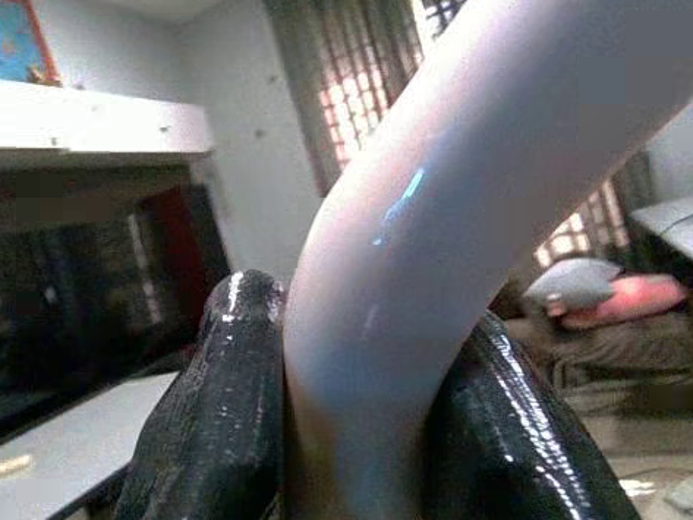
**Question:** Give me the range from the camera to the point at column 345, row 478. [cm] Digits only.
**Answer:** 7.0

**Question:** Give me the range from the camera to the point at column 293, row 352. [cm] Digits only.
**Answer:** 6.9

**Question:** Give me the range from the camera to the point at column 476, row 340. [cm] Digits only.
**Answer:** 7.1

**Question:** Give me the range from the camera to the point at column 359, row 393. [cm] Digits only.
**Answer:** 6.5

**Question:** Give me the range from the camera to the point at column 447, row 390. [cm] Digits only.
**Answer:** 6.7

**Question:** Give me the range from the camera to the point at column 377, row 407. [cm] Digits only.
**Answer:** 6.6

